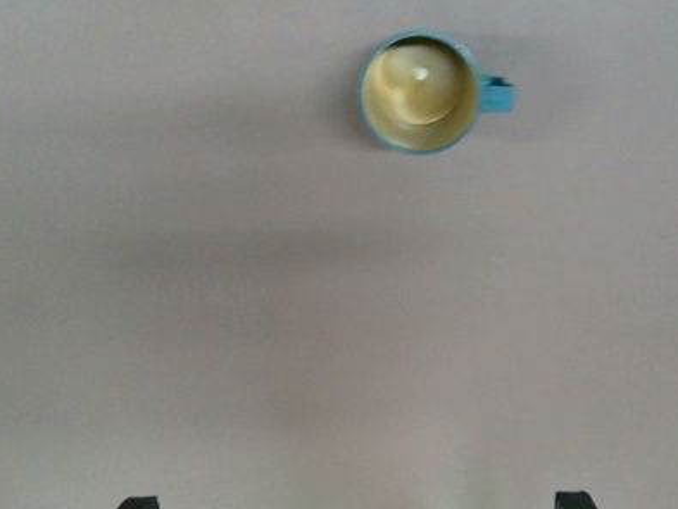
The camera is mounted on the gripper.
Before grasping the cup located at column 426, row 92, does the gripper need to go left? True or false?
false
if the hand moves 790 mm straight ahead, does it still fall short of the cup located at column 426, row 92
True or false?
false
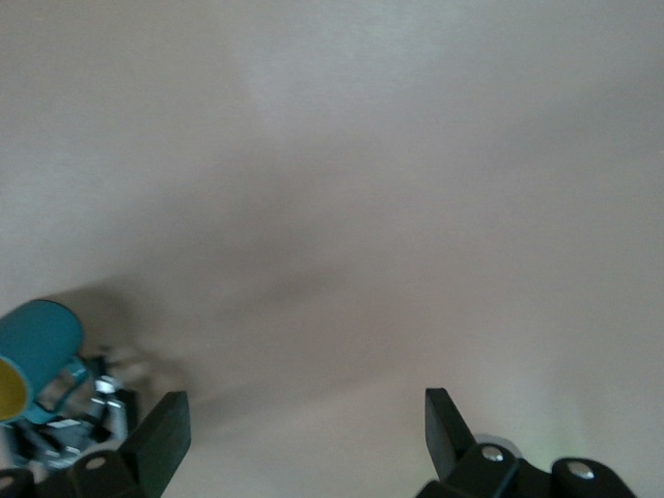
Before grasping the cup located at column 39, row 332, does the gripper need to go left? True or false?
true
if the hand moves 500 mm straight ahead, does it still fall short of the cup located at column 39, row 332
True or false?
false
